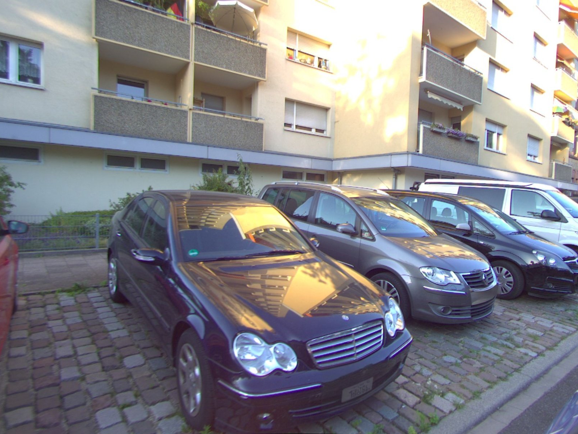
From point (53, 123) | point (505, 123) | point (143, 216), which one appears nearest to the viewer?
point (143, 216)

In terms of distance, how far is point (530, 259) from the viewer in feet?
17.9

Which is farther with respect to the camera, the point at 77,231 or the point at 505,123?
the point at 505,123

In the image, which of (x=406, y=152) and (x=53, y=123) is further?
(x=406, y=152)

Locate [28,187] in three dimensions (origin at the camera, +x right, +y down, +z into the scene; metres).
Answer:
(-7.36, -0.80, 10.37)

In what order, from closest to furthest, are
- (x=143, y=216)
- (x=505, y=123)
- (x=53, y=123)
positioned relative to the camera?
(x=143, y=216) → (x=53, y=123) → (x=505, y=123)

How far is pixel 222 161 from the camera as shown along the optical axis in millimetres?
13470

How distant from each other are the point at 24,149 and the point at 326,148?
10729mm

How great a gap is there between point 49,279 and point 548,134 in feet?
83.9

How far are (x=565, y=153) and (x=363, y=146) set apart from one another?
1841 cm

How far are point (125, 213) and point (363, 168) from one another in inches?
462

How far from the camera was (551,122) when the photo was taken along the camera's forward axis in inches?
842

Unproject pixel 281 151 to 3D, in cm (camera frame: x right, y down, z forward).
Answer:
(-27, -242, 1385)

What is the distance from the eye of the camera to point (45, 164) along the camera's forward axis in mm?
10563

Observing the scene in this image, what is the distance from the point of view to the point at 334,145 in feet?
52.9

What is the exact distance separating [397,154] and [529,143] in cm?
1205

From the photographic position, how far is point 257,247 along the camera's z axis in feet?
11.5

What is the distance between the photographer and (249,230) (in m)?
4.76

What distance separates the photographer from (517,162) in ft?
61.8

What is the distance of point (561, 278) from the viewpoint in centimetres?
530

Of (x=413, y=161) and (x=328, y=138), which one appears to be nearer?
(x=413, y=161)

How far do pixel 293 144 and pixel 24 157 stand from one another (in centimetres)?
900

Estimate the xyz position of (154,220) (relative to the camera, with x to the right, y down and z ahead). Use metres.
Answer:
(-1.33, 0.03, 3.60)
